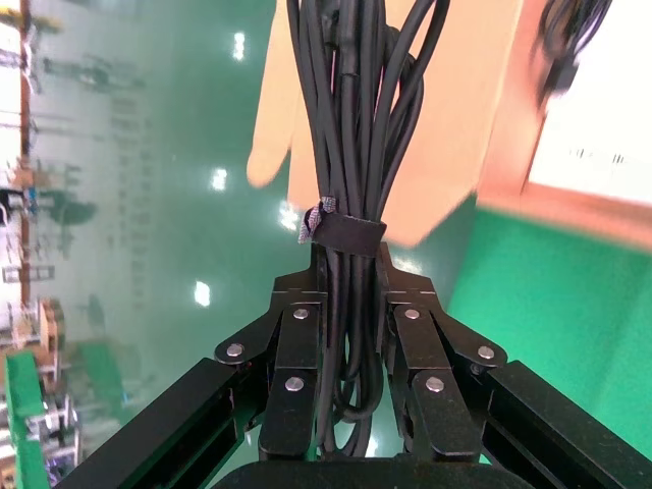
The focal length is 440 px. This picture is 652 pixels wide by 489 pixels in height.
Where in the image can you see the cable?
[355,122]

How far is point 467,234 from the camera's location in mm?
318

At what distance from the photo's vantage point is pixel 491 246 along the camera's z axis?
304mm

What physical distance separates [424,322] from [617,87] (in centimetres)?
21.5

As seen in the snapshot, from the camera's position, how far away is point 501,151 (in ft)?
0.902

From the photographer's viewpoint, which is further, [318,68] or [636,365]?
[636,365]

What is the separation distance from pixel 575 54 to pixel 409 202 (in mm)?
133

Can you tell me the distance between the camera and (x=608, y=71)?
9.75 inches

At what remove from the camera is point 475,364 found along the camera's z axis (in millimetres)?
105

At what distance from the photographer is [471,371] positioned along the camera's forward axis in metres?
0.106

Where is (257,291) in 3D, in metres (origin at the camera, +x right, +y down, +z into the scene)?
(-0.081, 0.056, 0.522)

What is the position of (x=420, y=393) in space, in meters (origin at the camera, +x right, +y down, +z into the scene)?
(0.020, 0.031, 0.091)

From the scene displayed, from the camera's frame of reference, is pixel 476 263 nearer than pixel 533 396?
No

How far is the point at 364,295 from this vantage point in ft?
0.482

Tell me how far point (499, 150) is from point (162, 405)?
0.249 meters

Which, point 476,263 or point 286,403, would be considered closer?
point 286,403

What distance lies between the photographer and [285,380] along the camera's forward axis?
0.313 ft

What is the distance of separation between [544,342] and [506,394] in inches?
8.27
